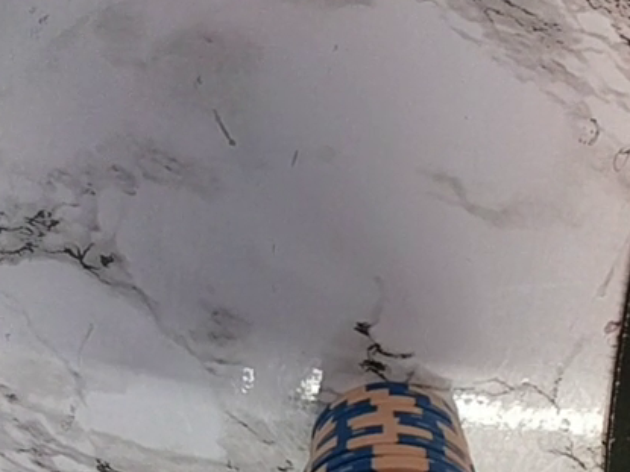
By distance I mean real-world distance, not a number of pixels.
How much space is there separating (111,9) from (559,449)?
0.530 ft

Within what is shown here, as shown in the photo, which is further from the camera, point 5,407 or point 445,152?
point 5,407

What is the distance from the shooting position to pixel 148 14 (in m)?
0.11

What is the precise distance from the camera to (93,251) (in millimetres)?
122

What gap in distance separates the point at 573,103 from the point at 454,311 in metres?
0.06

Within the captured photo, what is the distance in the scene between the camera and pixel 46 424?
13.6 cm

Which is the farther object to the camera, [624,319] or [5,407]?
[5,407]

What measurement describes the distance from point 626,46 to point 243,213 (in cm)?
9.7

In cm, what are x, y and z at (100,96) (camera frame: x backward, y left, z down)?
(-11.3, 5.2, -3.3)

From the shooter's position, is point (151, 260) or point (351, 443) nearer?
point (351, 443)

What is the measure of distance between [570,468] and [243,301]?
0.332ft

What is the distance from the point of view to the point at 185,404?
12.8 centimetres

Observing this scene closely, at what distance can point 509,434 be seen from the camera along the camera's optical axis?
0.12 meters

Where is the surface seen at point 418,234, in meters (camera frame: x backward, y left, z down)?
(-0.112, -0.023, 0.000)

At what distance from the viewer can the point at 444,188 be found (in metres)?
0.11

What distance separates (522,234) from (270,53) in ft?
0.23

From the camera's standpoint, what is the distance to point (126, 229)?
119 millimetres

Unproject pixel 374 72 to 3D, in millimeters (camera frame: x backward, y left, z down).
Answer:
(-106, -12, -35)

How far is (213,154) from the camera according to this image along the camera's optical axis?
113 mm

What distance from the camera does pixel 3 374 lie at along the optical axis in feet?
0.44

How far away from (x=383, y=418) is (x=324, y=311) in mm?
28
